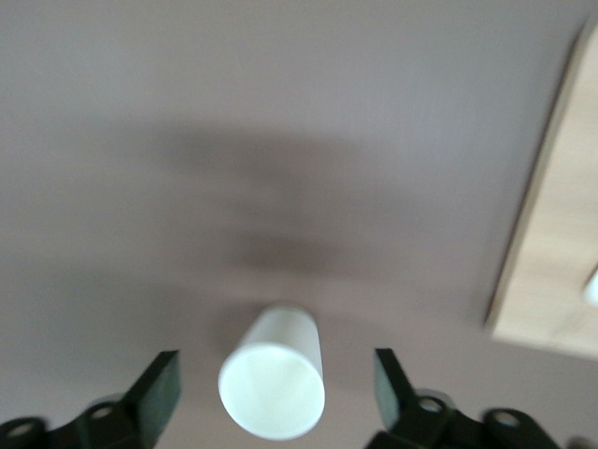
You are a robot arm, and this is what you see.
Q: Need to know how much deeper the surface at (170, 229) is than the surface at (328, 72). Use cm. A rough figure will do.
A: Roughly 5 centimetres.
Q: the surface at (126, 366) vs the surface at (500, 347), which is further away
A: The surface at (126, 366).
Q: Say the depth of the surface at (165, 192). Use cm. A rough figure will do.
A: Roughly 30 centimetres.
Q: From the camera, how far is the surface at (548, 383), in cm? A rough figure will do.
A: Roughly 31 centimetres.
Q: Say how far the surface at (170, 229) is from the surface at (126, 366). Use cm. A rough figure will do.
A: Roughly 15 centimetres.
Q: Say how far the surface at (500, 347) is from the surface at (328, 72). Use cm. A rough figure will do.
A: Roughly 27 centimetres.
Q: What depth does the camera see the surface at (351, 146) at, in cm? A rough figure will do.
A: Roughly 28 centimetres.
Q: How far is the surface at (165, 192) from the surface at (548, 383), in cm? A rough figure will do.
A: Roughly 36 centimetres.
